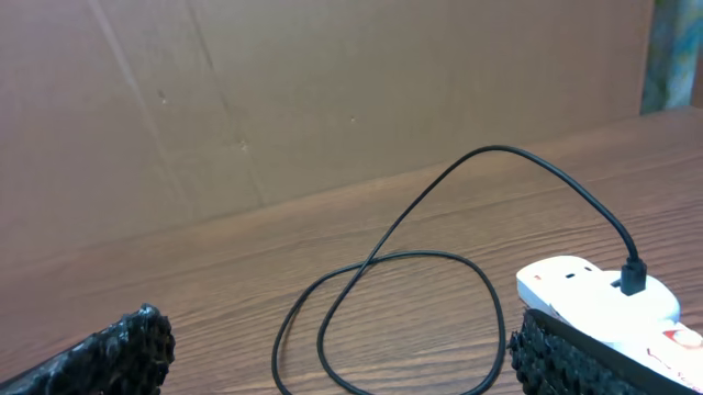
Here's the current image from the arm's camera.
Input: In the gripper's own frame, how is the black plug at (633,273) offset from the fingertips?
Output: right 7.1 in, down 2.6 in, forward 4.4 in
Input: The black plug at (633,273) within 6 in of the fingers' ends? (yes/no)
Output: no
